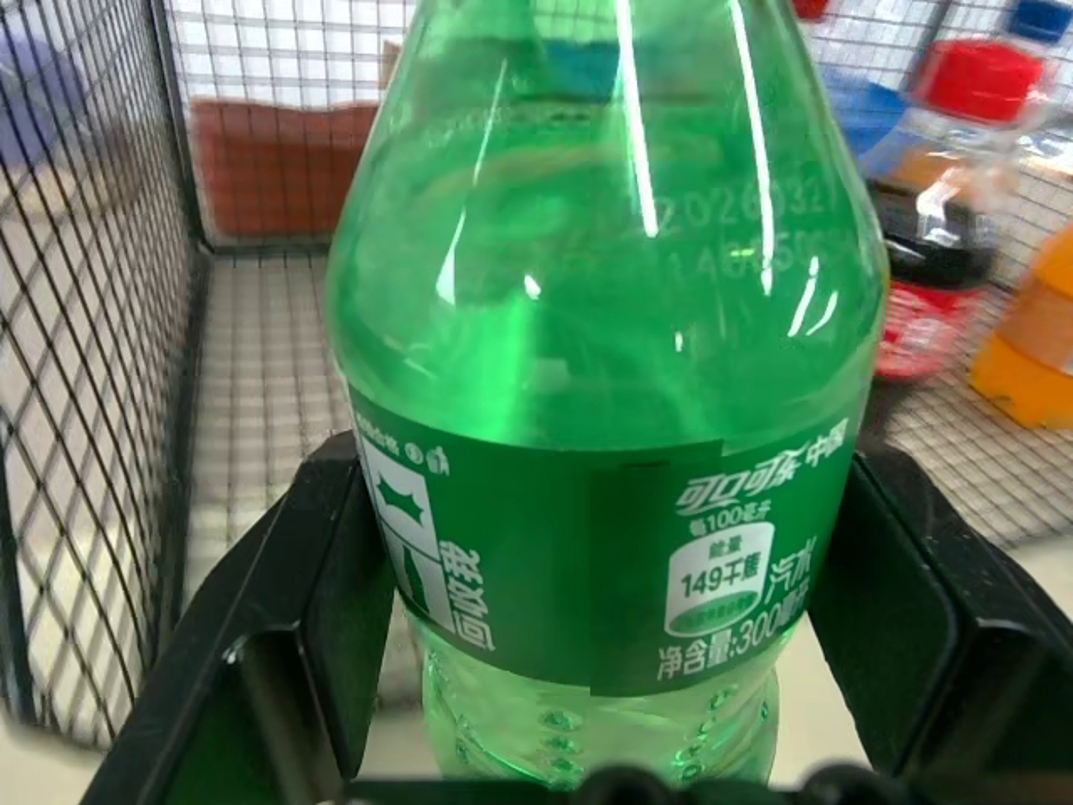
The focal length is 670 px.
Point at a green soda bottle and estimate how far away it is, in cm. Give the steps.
Location: (582, 560)
Edges: (351, 393), (865, 393)
Size in pixels = 865 - 351 = 514 px
Actual size ~ 4.7 cm
Distance = focal length * actual size / size in pixels = 670 * 4.7 / 514 = 6.1 cm
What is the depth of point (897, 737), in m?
0.067
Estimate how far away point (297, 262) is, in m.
0.366
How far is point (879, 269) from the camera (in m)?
0.064
